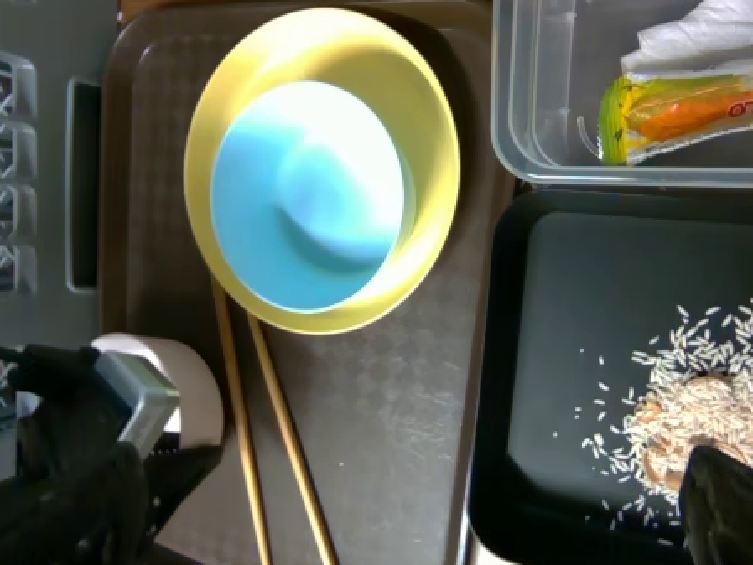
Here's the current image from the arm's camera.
How far off is the yellow plate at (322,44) from the fingertips in each gripper direction (inches)?
2.0 left, 2.8 up, 10.8 forward
Which is nearer the fingertip pads, the black tray at (606,259) or the light blue bowl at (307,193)?
black tray
